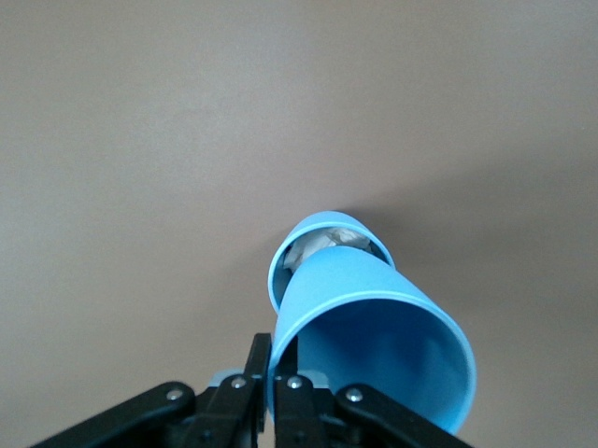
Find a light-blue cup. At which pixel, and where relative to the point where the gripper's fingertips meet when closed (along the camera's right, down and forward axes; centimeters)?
(373,341), offset (5.5, 1.1, 5.6)

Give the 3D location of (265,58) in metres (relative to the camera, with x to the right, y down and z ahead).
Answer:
(-0.029, -0.139, 0.298)

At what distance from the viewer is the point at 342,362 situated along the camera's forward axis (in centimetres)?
21.0

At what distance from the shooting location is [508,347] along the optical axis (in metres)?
0.330

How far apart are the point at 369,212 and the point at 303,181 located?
6.4 centimetres

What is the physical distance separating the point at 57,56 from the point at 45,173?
0.103 metres

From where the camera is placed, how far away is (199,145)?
1.033 ft

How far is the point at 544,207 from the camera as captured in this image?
305 mm

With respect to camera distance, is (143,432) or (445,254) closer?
(143,432)

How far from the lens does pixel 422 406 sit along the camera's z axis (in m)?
0.157

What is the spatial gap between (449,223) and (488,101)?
0.105 meters

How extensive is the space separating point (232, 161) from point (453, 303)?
0.772ft

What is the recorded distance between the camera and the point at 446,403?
14.6 centimetres

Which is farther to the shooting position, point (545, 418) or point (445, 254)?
point (545, 418)

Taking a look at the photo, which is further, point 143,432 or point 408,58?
point 408,58

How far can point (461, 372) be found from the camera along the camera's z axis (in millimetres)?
141

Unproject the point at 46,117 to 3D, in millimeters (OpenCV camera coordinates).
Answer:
(-227, -97, 319)

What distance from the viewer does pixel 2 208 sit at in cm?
33.8
